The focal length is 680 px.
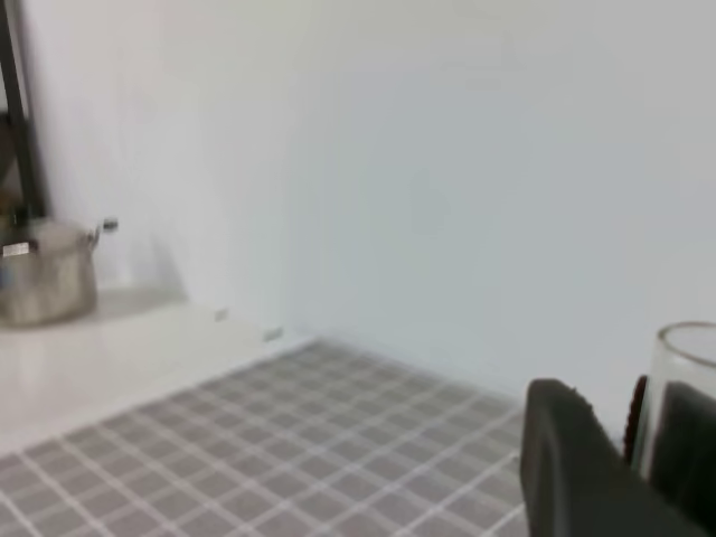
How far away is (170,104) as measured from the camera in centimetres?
109.9

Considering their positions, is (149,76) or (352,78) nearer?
(352,78)

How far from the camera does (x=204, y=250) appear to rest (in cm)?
111.9

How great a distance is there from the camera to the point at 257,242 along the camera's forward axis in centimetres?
100.4

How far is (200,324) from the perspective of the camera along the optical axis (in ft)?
3.449

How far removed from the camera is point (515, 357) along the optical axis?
0.711 meters

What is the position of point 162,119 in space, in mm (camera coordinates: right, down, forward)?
(-301, -276, 1126)

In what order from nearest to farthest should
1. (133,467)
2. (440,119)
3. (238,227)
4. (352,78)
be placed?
1. (133,467)
2. (440,119)
3. (352,78)
4. (238,227)

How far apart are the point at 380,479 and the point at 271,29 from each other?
1.953ft

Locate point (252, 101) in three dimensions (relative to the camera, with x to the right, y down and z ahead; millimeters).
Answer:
(-129, -257, 943)

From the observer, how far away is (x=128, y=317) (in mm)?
1110

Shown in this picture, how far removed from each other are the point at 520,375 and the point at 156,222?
0.754 m

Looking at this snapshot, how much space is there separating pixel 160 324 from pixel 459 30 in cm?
63.5

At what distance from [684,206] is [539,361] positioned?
0.685ft

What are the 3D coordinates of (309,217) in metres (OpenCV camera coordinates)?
(-0.048, -0.092, 0.904)

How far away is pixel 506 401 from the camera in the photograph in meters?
0.721

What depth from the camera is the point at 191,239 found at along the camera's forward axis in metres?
1.140

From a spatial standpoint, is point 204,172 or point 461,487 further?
point 204,172

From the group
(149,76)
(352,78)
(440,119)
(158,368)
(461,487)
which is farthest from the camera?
(149,76)

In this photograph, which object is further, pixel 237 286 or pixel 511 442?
pixel 237 286

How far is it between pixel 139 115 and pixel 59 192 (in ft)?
1.410

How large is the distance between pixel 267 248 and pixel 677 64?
0.595 meters

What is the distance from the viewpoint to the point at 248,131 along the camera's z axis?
962mm
